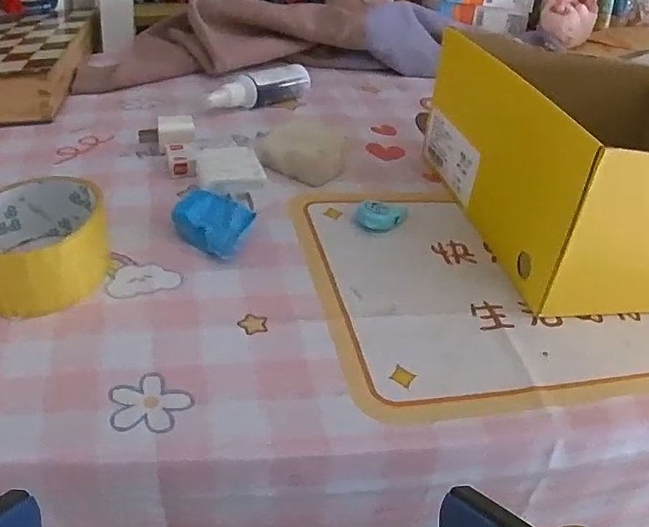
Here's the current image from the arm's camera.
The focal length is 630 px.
Prompt: For the spot at 445,350 and the spot at 289,191, which is farther from the camera?
Response: the spot at 289,191

Prompt: Could you estimate how far the spot at 529,36 is from the camera?
Response: around 0.798 m

Prompt: What's the camera's distance to the spot at 50,131?
Response: around 0.512 m

Prompt: Say how far the spot at 433,455 is from the spot at 174,340.
Response: around 0.144 m

Prompt: What's the 3D distance the spot at 415,288 to the spot at 289,191?
Response: around 0.128 m

Prompt: Which has the larger distance to the camera, the spot at 174,340 or the spot at 415,288?
Response: the spot at 415,288

